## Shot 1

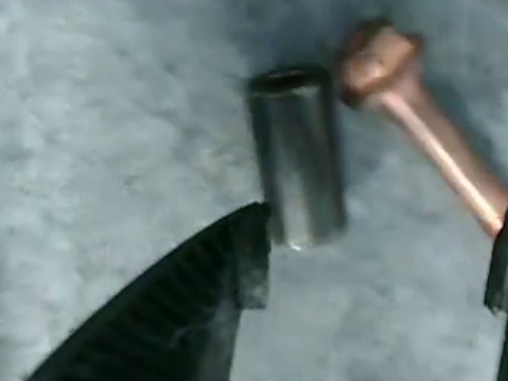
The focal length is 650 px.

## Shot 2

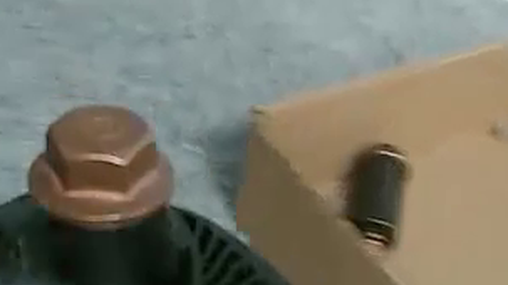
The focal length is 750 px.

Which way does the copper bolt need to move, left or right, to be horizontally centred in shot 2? right
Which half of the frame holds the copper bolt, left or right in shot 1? right
